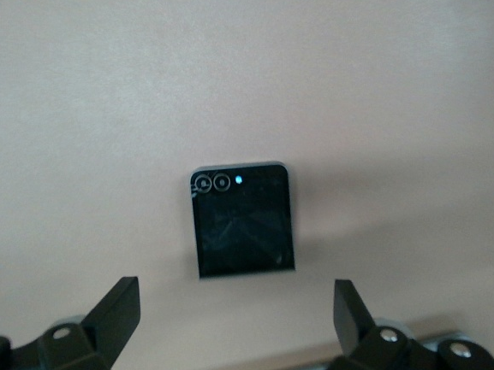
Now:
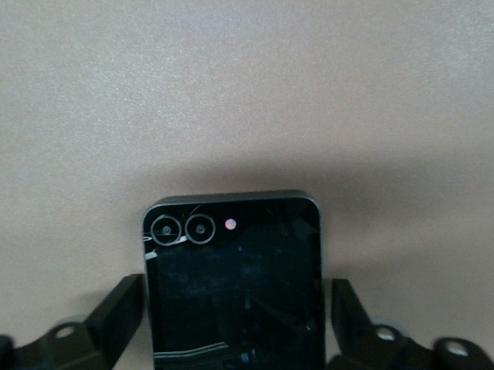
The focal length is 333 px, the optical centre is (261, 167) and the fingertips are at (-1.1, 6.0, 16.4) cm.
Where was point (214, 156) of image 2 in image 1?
[228, 143]
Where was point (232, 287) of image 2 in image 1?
[240, 214]
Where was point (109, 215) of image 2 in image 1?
[167, 178]
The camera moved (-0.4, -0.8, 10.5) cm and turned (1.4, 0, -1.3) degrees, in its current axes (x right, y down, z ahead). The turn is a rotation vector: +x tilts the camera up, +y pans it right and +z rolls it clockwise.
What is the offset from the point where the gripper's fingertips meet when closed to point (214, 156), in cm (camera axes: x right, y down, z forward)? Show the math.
Match in image 1: (228, 143)
Lens distortion: small
Without the rotation = (228, 143) rotated by (-1.4, 0, 1.3) degrees = (229, 150)
Disparity in x = 229 − 214 = 15 px
Pixels from centre = 229 − 261 = -32 px
Depth = (focal length × move right − pixels from centre × move ahead) / disparity = (333 × (-0.4) − (-32) × 10.5) / 15 = (-133.2 − (-336)) / 15 = 202.8 / 15 = 13.5 cm
Right of the camera = (x − centre x) × depth / focal length = (214 − 261) × 13.5 / 333 = -1.9 cm
Down from the camera = (y − centre y) × depth / focal length = (156 − 167) × 13.5 / 333 = -0.4 cm
From the fingertips = (right, down, depth) − fingertips = (-1.9, -0.4, 13.5) − (-1.1, 6.0, 16.4) = (-0.8, -6.4, -2.9) cm
Between the fingers? no
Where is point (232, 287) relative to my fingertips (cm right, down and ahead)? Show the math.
Match in image 1: (240, 214)
Lens distortion: small
Without the rotation = (240, 214) rotated by (-1.4, 0, 1.3) degrees = (239, 222)
Disparity in y = 222 − 287 = -65 px
Pixels from centre = 222 − 167 = 55 px
Depth = (focal length × move down − pixels from centre × move ahead) / disparity = (333 × (-0.8) − 55 × 10.5) / (-65) = (-266.4 − 577.5) / (-65) = -843.9 / (-65) = 13.0 cm
Right of the camera = (x − centre x) × depth / focal length = (232 − 261) × 13.0 / 333 = -1.1 cm
Down from the camera = (y − centre y) × depth / focal length = (287 − 167) × 13.0 / 333 = 4.7 cm
From the fingertips = (right, down, depth) − fingertips = (-1.1, 4.7, 13.0) − (-1.1, 6.0, 16.4) = (0.0, -1.3, -3.4) cm
Between the fingers? maybe
